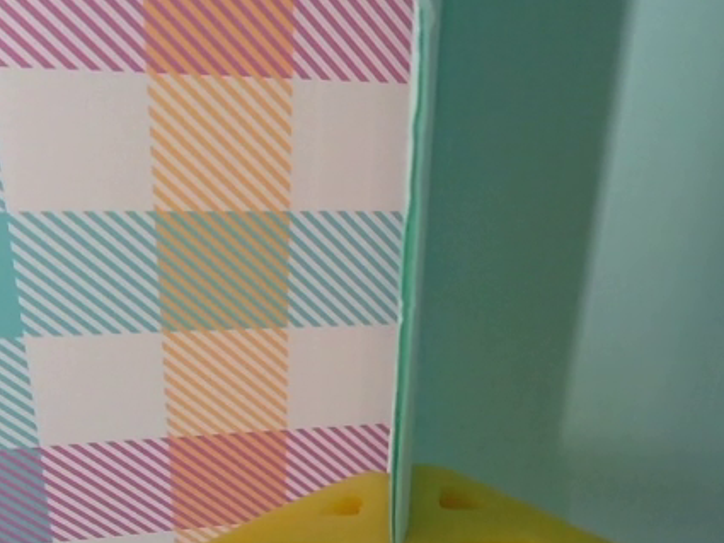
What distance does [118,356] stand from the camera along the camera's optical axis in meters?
0.47

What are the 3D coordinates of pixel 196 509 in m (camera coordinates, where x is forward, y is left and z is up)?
(0.532, 0.129, -0.186)

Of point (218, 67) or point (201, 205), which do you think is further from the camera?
point (201, 205)

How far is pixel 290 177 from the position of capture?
443 millimetres

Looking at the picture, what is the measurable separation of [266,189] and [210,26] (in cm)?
10.6

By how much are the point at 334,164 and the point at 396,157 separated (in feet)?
0.14

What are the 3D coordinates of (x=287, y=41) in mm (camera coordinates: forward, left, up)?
(410, 46, 142)

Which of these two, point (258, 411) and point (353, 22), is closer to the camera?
point (353, 22)

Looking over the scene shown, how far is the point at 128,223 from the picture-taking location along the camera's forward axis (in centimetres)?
43.7

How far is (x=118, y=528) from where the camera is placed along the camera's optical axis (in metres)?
0.53

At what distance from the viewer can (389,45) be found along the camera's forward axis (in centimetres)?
42.0

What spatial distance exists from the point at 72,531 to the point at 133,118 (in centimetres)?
32.1

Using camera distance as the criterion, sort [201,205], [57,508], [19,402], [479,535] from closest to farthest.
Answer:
[479,535] → [201,205] → [19,402] → [57,508]

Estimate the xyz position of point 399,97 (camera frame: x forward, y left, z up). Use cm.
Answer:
(43.4, -2.5, 11.4)

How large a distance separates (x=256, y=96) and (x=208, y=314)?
15.4 cm

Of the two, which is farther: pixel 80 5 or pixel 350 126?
pixel 350 126

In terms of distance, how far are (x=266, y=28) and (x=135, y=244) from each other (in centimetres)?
16.3

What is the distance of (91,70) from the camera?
399mm

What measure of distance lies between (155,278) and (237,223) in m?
0.07

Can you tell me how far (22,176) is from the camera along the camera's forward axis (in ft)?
1.36

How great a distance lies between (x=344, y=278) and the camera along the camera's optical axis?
47.8 centimetres

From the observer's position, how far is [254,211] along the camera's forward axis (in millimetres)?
448

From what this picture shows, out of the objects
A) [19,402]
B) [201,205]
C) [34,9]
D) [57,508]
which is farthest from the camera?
[57,508]
